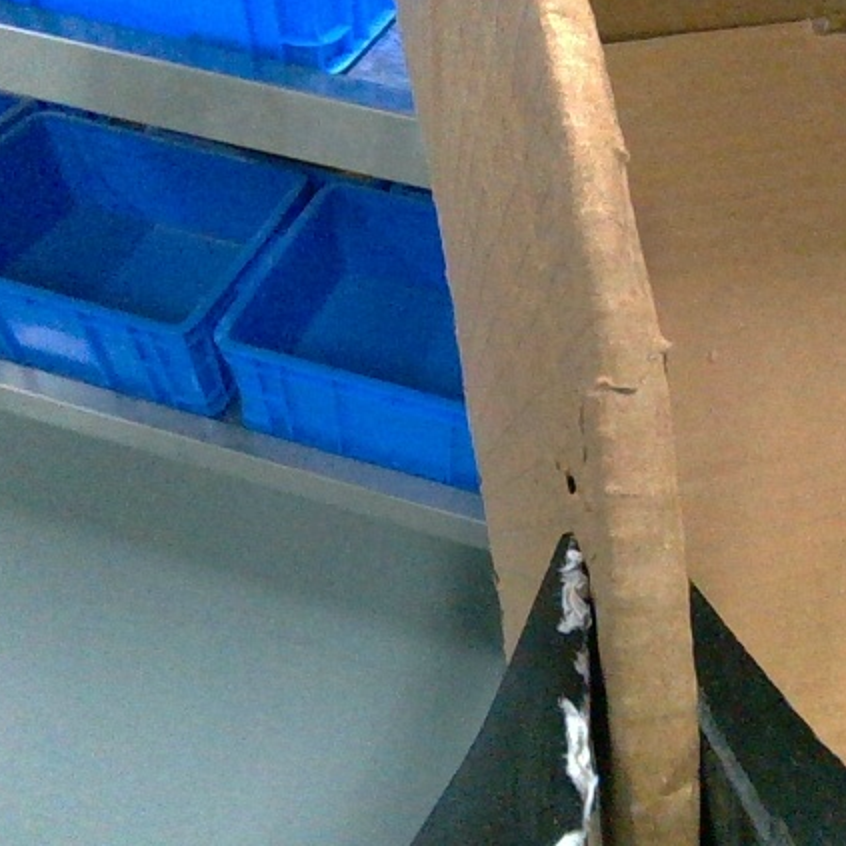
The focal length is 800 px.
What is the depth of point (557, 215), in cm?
8.0
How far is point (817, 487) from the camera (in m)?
0.26
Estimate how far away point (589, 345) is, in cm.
7.4
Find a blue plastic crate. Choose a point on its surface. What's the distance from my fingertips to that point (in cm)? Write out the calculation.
Where the fingertips would meet: pixel (603, 565), depth ~ 10.0 cm
Blue plastic crate: pixel (351, 381), depth ~ 85.4 cm
Ahead = object depth - fingertip depth = 85.4 - 10.0 = 75.4 cm
Right of the fingertips ~ -20.3 cm
Down from the fingertips ~ -2.7 cm
Total distance = sqrt(ahead**2 + right**2 + down**2) = sqrt(75.4**2 + (-20.3)**2 + (-2.7)**2) = 78.1 cm
